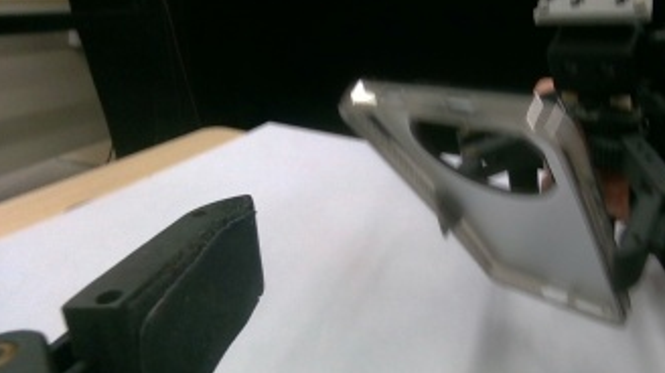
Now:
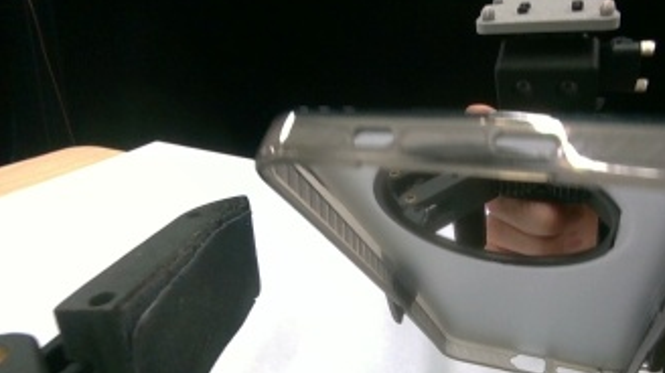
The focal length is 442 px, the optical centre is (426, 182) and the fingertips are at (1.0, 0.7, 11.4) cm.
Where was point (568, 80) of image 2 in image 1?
[606, 64]
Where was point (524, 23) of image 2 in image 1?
[572, 16]
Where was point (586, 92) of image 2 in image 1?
[623, 74]
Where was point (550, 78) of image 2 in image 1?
[592, 61]
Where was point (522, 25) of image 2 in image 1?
[570, 18]
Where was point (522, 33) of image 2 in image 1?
[570, 24]
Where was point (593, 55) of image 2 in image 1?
[630, 43]
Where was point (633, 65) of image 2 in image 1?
out of view
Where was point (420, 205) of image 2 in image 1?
[479, 157]
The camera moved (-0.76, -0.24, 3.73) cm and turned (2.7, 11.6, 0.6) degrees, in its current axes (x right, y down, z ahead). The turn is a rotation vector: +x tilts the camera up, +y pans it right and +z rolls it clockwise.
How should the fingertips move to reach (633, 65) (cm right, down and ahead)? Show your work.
Match in image 1: out of view, so can't triangulate
Depth: about 17.6 cm
Right of the camera = (x - centre x) * depth / focal length = (633 - 426) * 17.6 / 442 = 8.2 cm
Down from the camera = (y - centre y) * depth / focal length = (65 - 182) * 17.6 / 442 = -4.7 cm
From the fingertips = (right, down, depth) - fingertips = (8.2, -4.7, 17.6) - (1.0, 0.7, 11.4) = (7.2, -5.4, 6.2) cm
Would the fingertips close on that exact spot? no
